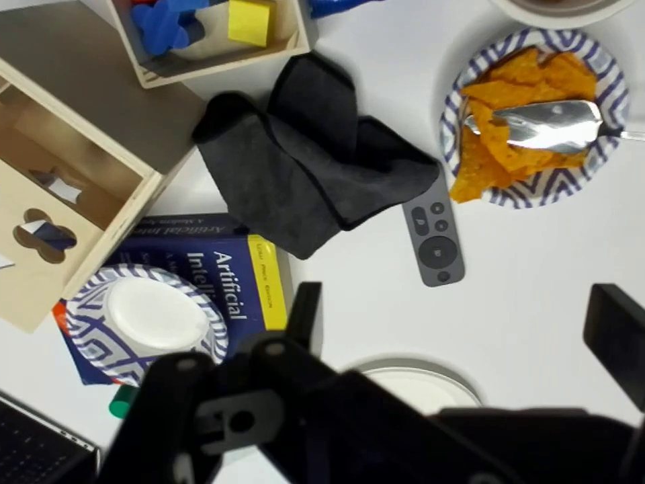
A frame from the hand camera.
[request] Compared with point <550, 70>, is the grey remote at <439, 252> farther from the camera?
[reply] yes
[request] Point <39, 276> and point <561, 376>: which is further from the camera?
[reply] point <561, 376>
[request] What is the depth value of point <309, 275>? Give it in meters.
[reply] 0.528
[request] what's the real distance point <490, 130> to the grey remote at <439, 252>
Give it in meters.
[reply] 0.138
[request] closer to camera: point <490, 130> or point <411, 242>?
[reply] point <490, 130>
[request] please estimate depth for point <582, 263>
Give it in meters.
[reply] 0.491
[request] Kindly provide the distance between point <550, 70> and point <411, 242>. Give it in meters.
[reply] 0.198
